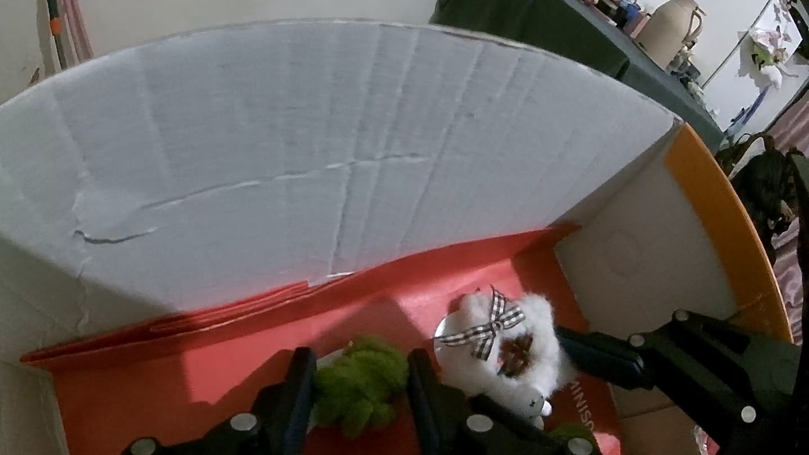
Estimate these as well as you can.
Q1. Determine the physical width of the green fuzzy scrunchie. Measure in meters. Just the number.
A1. 0.029

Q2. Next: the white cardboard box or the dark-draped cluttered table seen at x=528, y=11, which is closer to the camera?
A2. white cardboard box

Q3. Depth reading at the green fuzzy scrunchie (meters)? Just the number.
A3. 0.103

